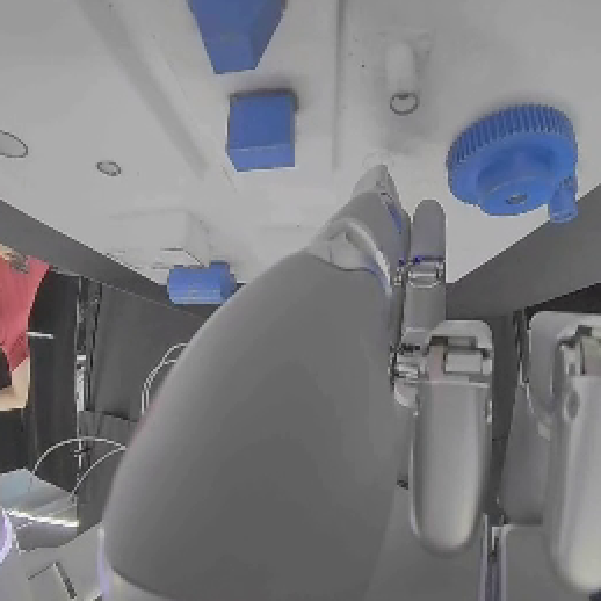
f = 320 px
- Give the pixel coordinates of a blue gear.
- (511, 163)
